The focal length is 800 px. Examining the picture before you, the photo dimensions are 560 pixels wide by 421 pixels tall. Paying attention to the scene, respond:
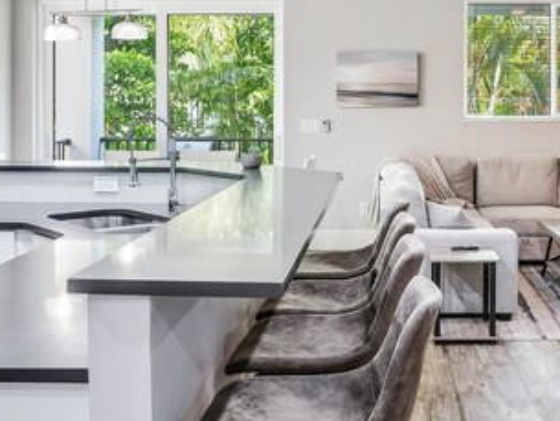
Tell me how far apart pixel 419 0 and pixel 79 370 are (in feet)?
20.1

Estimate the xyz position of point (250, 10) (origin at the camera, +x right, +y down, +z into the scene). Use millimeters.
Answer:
(-265, -1829, 7249)

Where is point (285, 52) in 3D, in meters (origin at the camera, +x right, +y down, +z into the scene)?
(0.05, -1.44, 7.25)

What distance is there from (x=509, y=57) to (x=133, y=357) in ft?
20.8

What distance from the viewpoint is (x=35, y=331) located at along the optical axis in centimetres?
183

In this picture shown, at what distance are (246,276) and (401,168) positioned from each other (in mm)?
4541

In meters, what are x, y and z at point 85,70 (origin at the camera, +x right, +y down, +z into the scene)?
(-1.83, -1.33, 7.73)

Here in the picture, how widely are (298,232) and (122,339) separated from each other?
628 mm

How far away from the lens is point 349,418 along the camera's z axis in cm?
181

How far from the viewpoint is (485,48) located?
282 inches

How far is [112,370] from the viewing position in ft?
5.14

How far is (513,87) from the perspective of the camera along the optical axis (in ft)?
23.6

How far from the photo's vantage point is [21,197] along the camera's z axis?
3.99 meters

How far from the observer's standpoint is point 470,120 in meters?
7.18

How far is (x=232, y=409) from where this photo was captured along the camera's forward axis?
72.8 inches

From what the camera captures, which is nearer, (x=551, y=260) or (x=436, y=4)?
(x=551, y=260)

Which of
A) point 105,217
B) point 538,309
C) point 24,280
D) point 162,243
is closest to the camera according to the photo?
point 162,243

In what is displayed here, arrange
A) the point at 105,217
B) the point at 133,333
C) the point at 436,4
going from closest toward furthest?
the point at 133,333 → the point at 105,217 → the point at 436,4

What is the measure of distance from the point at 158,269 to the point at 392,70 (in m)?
5.83

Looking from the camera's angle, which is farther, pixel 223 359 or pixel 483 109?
pixel 483 109

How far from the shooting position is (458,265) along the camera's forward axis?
16.0ft

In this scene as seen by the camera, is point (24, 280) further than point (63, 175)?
No

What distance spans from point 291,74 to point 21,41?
2.50 meters
